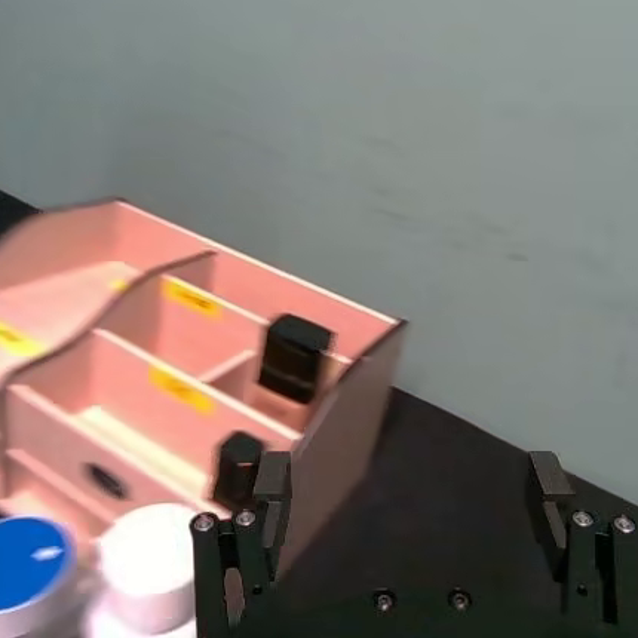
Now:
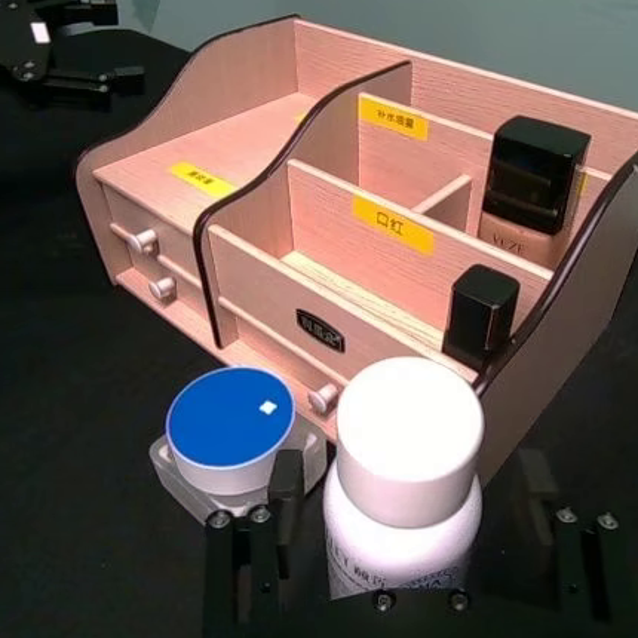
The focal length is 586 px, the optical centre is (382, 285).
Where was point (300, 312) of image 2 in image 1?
[88, 465]
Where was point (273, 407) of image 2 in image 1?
[50, 554]
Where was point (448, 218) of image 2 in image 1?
[230, 386]
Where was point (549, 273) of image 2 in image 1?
[299, 437]
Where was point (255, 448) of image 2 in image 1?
[28, 592]
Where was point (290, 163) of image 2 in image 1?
[96, 333]
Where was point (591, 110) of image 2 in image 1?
[346, 308]
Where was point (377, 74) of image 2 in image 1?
[183, 261]
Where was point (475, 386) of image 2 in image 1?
hidden
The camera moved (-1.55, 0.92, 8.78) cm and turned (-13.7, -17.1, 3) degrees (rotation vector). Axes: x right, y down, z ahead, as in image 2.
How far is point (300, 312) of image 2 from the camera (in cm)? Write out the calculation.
Match in image 1: (88, 465)
Lens distortion: small
With the camera's turn undone = (88, 465) rotated by (13.7, 17.1, -3) degrees = (296, 318)
Parallax in y = 318 - 312 = 6 px, too small to triangulate
Depth by eye ≈ 27.0 cm
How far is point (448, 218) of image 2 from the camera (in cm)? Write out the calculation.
Match in image 1: (230, 386)
Lens distortion: small
With the camera's turn undone = (230, 386) rotated by (13.7, 17.1, -3) degrees = (411, 246)
Parallax in x = 411 - 448 = -37 px
Pixels from centre = 411 - 382 = 29 px
Depth = (focal length · move right - pixels from centre · move ahead) / parallax = (586 · (-1.55) - 29 · 8.78) / (-37) = (-908.3 - 254.62) / (-37) = -1162.92 / (-37) = 31.4 cm
